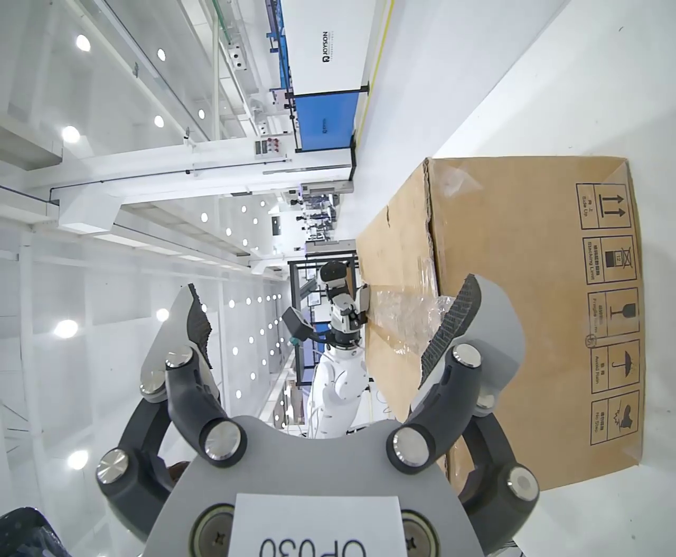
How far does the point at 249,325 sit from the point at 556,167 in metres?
7.22

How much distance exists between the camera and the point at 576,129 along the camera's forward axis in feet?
0.63

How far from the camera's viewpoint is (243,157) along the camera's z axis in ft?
13.34

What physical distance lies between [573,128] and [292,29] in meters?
3.52

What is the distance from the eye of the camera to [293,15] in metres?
2.45

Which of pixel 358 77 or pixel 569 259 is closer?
pixel 569 259

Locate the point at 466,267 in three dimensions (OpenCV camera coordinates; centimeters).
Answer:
(9.4, -0.1, 16.4)

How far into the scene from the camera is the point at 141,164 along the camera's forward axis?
3698 mm

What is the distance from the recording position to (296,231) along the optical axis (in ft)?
21.61

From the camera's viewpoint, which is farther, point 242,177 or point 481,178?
point 242,177

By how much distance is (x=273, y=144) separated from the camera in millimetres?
4170

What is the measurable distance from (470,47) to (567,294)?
1689 millimetres

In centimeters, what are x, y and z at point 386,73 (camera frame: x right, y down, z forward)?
(66.7, -212.6, 261.6)

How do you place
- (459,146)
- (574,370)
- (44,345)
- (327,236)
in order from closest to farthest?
(574,370), (459,146), (44,345), (327,236)

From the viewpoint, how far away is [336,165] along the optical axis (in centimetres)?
440.8

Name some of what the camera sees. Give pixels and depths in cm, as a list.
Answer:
- box (527,316): 16.3 cm

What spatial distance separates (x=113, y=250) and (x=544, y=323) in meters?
5.56

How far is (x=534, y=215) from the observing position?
162 mm
